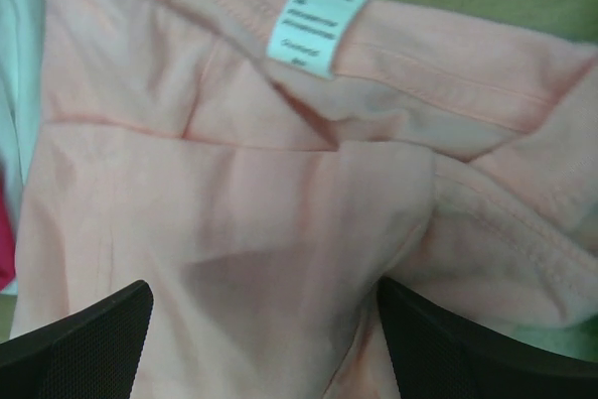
> If someone blew on the pink cloth at (205, 169) from the side facing the middle of the photo, which way would it drift in the image, left or right?
left
> Would the test x < width / 2 evaluate to true for the pink cloth at (205, 169)?
yes
